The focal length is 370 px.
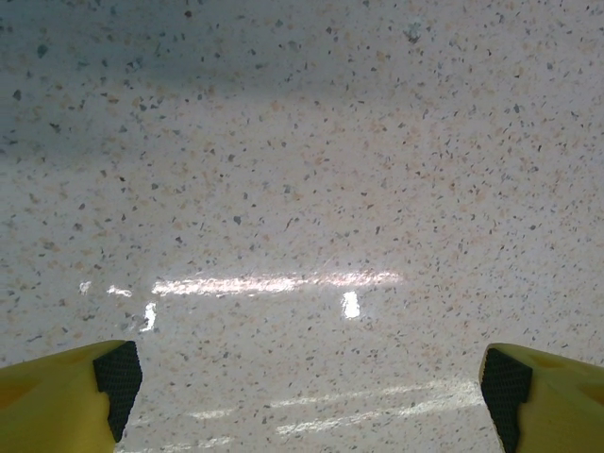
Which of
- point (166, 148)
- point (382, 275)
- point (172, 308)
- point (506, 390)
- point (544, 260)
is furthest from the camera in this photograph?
point (544, 260)

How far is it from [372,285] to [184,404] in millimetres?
120

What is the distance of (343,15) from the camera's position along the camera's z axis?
0.154 m

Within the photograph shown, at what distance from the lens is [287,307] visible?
193 millimetres

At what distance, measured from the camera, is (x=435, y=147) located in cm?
18.6

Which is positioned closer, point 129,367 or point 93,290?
point 129,367

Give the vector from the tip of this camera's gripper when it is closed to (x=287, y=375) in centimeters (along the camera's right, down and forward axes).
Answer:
(-1.0, 5.0, 11.5)

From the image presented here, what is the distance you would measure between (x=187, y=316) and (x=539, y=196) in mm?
208

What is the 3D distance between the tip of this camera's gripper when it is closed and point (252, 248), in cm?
9.1

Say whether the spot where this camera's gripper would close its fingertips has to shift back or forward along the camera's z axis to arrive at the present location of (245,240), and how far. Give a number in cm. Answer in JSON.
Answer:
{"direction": "forward", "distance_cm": 8.2}

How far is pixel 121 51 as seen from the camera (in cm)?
13.8

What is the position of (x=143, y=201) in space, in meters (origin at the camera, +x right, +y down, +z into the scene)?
(-0.068, -0.011, 0.158)

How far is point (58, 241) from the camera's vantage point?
15.4 centimetres

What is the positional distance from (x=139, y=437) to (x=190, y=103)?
17.5 cm

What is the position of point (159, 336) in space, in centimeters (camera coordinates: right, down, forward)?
(-7.0, 5.4, 17.9)

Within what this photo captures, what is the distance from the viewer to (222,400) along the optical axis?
202 mm

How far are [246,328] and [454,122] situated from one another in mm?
149

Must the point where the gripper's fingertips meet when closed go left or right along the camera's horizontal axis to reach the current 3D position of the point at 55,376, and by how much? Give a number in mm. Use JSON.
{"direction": "left", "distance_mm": 49}

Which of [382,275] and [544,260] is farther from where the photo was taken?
[544,260]

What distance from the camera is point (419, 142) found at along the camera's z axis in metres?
0.182

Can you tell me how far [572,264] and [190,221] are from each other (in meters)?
0.242

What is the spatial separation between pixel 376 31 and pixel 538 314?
212mm

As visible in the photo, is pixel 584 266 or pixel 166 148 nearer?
pixel 166 148

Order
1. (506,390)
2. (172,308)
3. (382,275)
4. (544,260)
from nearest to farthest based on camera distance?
(506,390) → (172,308) → (382,275) → (544,260)

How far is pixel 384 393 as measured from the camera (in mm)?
233

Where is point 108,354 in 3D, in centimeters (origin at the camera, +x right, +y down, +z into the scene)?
(-4.3, 2.9, 8.1)

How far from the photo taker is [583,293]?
0.826ft
